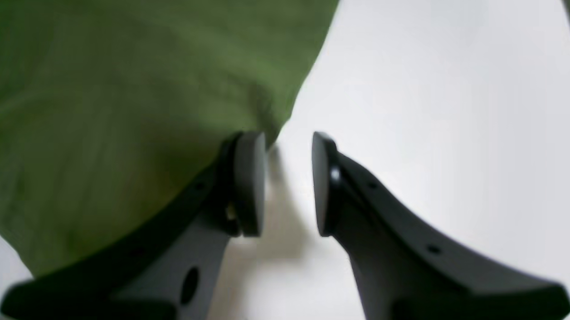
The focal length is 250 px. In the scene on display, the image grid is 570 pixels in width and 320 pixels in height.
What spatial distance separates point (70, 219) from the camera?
0.177 metres

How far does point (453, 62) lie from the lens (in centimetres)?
21.9

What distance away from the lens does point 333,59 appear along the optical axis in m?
0.210

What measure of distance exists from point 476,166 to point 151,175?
10.32 inches

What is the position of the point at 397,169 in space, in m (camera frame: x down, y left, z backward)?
(0.007, -0.092, -0.204)

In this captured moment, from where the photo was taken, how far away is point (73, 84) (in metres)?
0.183

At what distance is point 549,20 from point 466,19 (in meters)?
0.089

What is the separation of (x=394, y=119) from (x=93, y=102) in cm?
23.5

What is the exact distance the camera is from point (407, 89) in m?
0.212

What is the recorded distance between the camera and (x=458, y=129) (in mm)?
213

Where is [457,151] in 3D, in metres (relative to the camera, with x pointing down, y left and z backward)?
(-0.007, -0.147, -0.210)

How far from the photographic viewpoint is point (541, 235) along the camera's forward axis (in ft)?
0.676

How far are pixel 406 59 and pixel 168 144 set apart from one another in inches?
8.19

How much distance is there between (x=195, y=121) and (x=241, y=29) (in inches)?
3.25

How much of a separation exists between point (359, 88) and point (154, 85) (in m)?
0.162

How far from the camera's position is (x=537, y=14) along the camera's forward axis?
0.760 ft

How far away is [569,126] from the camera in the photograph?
8.66 inches

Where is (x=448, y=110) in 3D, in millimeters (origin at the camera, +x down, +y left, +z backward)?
(-43, -142, -214)
